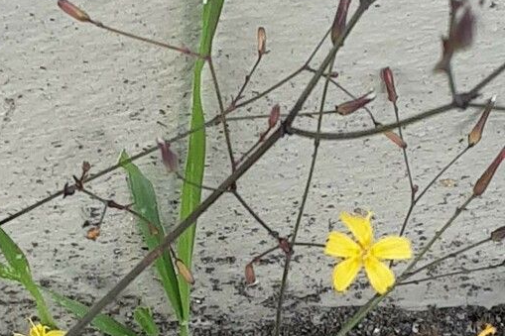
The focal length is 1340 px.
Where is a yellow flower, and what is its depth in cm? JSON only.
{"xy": [364, 254], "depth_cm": 25.4}
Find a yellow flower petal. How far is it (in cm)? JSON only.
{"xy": [392, 248], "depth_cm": 25.3}
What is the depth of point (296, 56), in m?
0.261
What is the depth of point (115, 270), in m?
0.326
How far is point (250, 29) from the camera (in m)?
0.256
